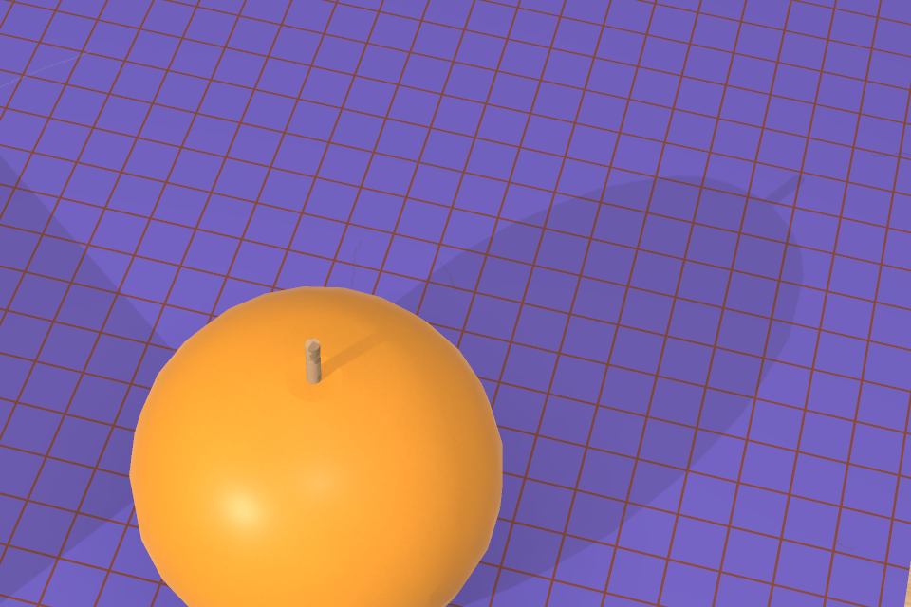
### depth from camera for the spot at 447,394
Roughly 0.349 meters from the viewpoint.

### The spot at 582,468 is less than 0.8 meters from camera, true?
Yes

### does the camera sit more than 0.8 meters from the spot at 513,466
No

### From where this photo was taken, how far away is the spot at 456,164?
Depth: 0.449 meters.

### By how much does the camera's distance to the spot at 538,211 exceed its distance to the spot at 249,593?
Depth difference is 0.101 meters.

### Along the viewing direction, how far away is the spot at 361,285?
Looks like 0.430 meters.

### Not the pixel distance, the real one: how far is the spot at 513,466 from the spot at 456,164?
Estimated: 0.078 meters.

